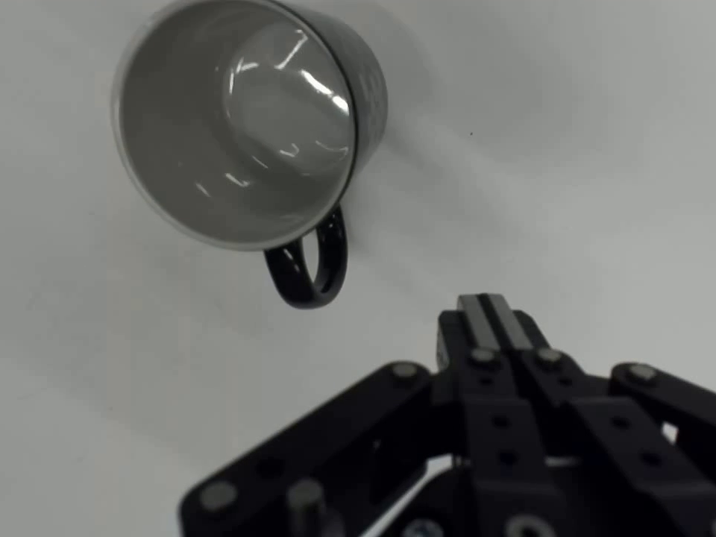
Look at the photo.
farther one between the spot at 242,432 and the spot at 254,255	The spot at 242,432
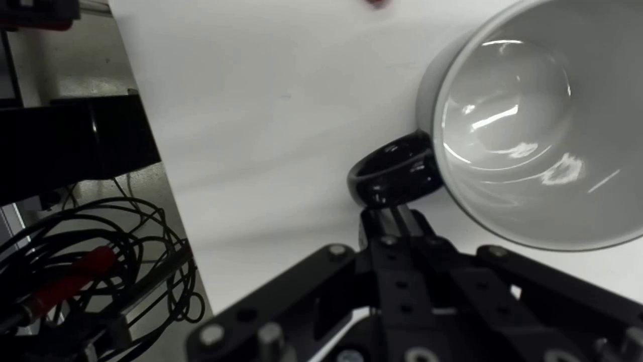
farther one between the spot at 568,336 and the spot at 200,196	The spot at 200,196
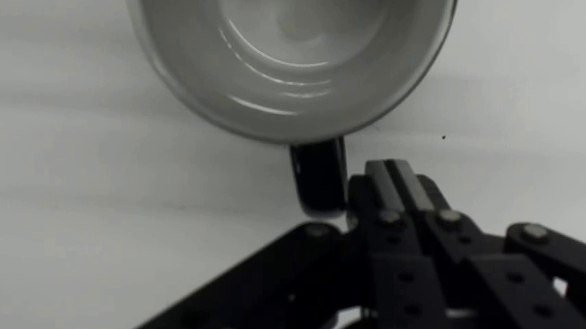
farther one between the spot at 39,80 and the spot at 428,288	The spot at 39,80
